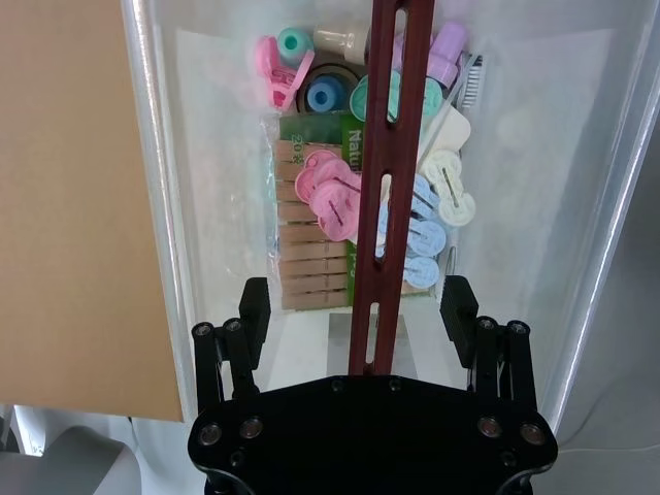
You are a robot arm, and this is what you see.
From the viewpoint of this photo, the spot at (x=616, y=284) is 897 millimetres away.
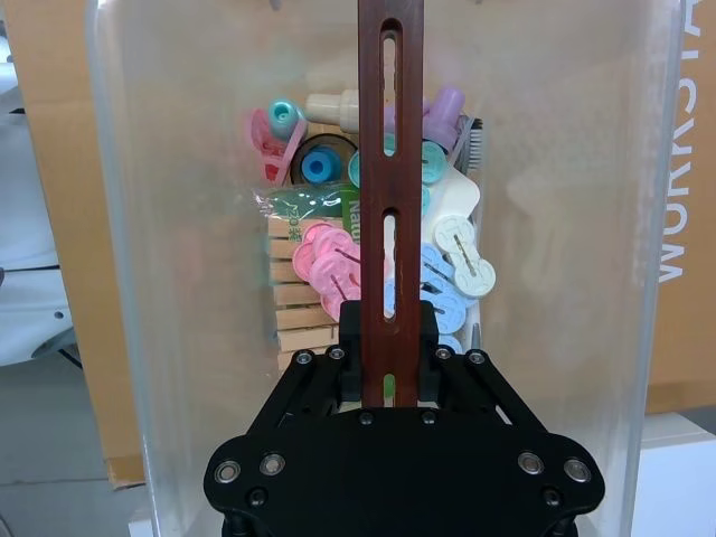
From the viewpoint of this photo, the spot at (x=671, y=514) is 392 millimetres away.
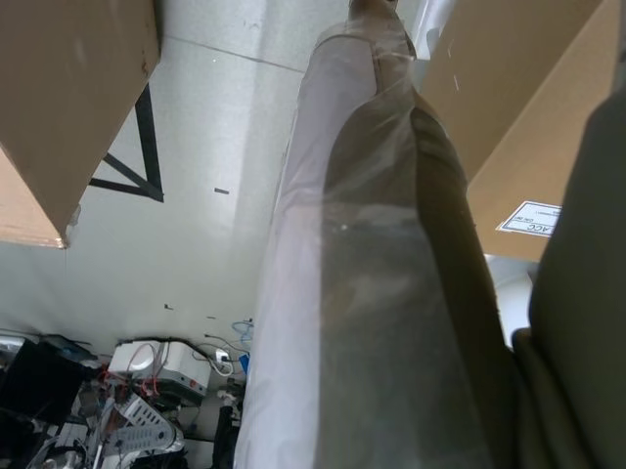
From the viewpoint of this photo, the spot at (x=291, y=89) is 922 millimetres away.
